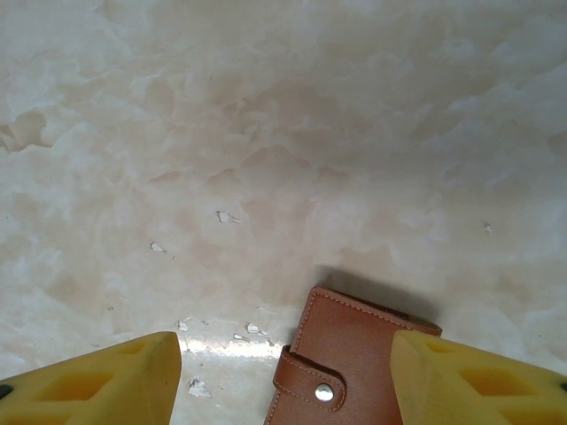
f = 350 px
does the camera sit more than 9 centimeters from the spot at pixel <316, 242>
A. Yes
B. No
A
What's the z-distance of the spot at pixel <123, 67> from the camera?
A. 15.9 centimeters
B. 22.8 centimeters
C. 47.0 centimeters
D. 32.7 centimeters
B
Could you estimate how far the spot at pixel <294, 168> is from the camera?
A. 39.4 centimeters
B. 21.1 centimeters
B
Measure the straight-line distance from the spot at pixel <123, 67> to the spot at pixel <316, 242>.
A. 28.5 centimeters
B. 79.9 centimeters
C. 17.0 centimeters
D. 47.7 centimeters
C
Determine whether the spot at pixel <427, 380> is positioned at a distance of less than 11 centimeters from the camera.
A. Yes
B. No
A
